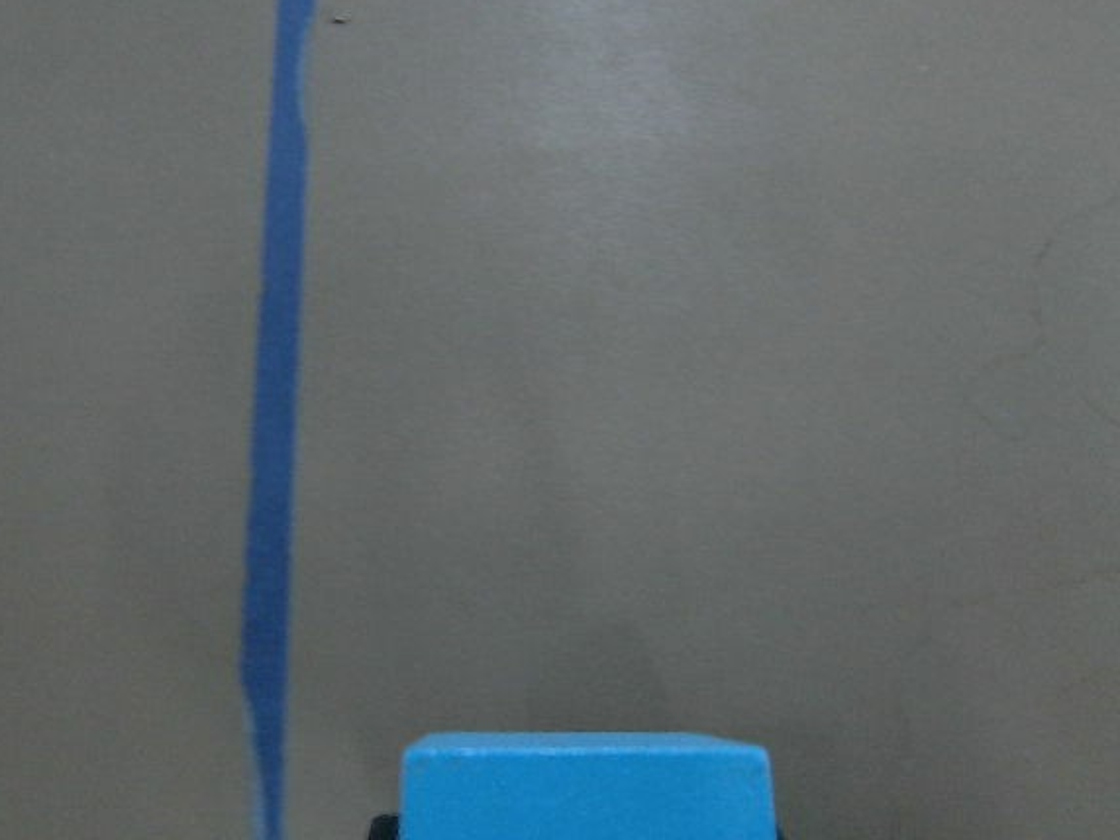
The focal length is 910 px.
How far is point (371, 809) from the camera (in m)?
0.187
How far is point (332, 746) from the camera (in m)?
0.191
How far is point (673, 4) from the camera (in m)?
0.248
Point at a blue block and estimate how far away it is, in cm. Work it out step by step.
Pixel: (477, 786)
Endpoints: (403, 786), (769, 786)
Size in the image = 769 - 403 = 366 px
Actual size ≈ 5.1 cm
Distance from the camera = focal length * actual size / size in the image = 910 * 5.1 / 366 = 12.7 cm
